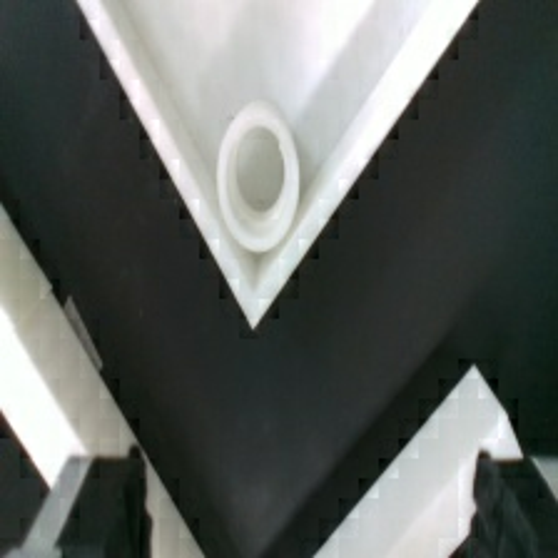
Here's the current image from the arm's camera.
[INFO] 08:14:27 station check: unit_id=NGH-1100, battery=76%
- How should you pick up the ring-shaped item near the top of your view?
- Grip its rim gently
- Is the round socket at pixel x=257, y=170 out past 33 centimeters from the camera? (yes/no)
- no
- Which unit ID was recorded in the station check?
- The recorded unit ID is NGH-1100.
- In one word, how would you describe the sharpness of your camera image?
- Blurry
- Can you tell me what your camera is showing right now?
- I see a white ring-shaped piece in the corner of a raised-edge white tray or panel on a dark surface, with other white pieces and parts of my dark gripper along the lower edges.
